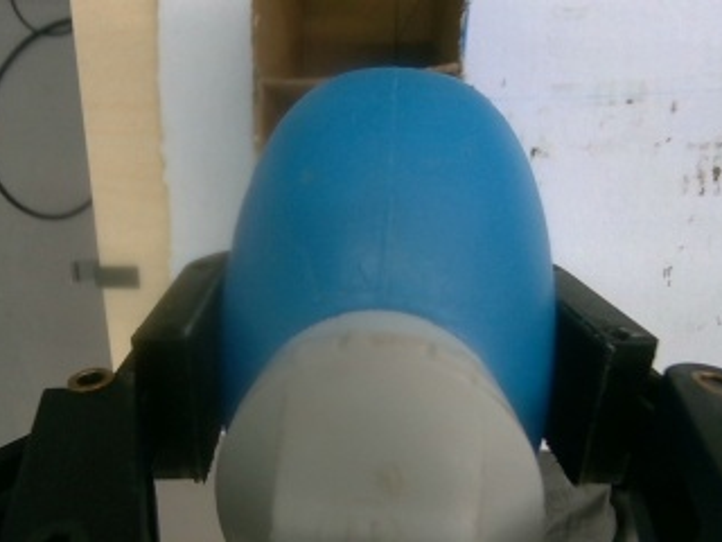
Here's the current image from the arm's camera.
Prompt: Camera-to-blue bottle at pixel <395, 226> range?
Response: The estimated depth of the blue bottle at pixel <395, 226> from the camera is 7.5 cm.

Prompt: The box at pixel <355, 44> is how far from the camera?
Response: The z-distance from the camera to the box at pixel <355, 44> is 38.4 cm.

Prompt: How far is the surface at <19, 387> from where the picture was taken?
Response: The picture puts the surface at <19, 387> at a depth of 116.3 cm.

